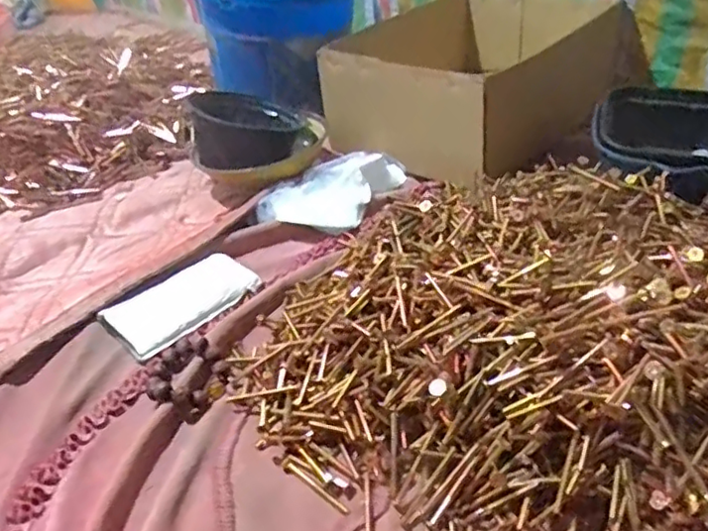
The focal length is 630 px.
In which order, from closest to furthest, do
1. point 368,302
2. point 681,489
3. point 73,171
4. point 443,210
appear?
point 681,489 < point 368,302 < point 443,210 < point 73,171

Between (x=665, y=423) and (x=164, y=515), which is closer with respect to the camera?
(x=665, y=423)

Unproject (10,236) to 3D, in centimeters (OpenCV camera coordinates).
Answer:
(-44.2, -3.8, 81.5)

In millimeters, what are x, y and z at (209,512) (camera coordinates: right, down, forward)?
(-113, 193, 495)

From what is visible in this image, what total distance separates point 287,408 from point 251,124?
47.5cm

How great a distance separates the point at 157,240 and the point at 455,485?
0.513 m

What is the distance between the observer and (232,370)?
613mm

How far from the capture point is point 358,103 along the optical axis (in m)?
0.932

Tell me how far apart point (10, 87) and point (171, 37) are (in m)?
0.597

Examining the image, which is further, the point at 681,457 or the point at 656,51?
the point at 656,51

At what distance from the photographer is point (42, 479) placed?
52.7 cm

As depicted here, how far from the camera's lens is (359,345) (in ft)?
1.844

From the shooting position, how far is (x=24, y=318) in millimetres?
680

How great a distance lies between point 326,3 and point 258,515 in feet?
2.700

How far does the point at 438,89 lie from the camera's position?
2.623 ft

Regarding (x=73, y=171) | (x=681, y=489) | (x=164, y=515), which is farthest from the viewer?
(x=73, y=171)

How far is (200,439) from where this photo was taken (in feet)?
1.826

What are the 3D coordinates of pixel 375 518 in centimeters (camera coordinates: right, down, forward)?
(1.7, 19.6, 49.1)

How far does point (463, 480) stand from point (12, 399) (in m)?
0.429

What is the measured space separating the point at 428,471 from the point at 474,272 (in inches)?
7.23

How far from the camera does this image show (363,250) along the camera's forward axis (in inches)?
26.18

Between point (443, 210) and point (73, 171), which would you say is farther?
point (73, 171)

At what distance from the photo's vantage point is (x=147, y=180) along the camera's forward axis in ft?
3.122
